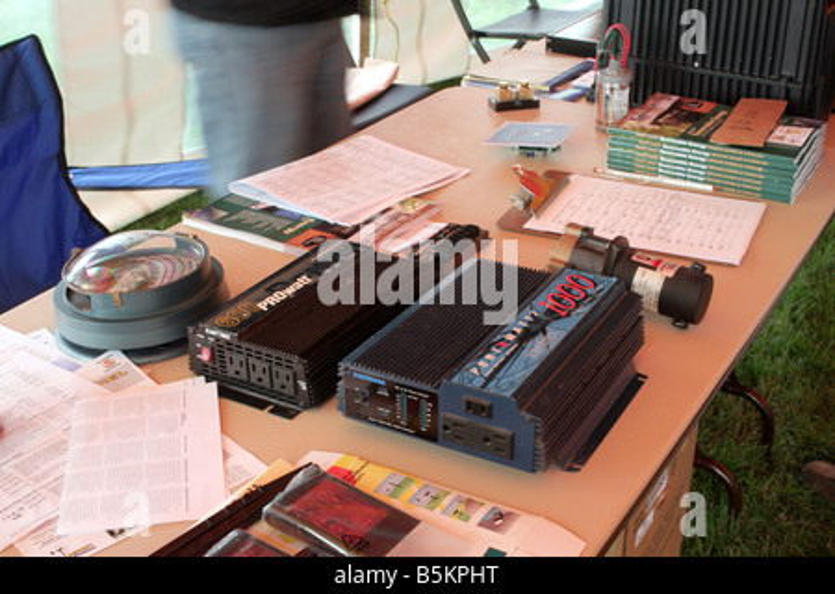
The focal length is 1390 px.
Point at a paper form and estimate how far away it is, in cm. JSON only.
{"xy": [655, 218], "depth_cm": 188.2}
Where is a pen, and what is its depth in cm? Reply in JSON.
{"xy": [652, 179], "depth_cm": 200.6}
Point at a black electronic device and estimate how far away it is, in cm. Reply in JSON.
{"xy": [505, 366], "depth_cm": 146.4}
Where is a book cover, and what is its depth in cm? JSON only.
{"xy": [303, 225], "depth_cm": 189.5}
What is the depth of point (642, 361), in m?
1.606
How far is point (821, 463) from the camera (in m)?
2.253
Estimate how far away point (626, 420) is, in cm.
152.2
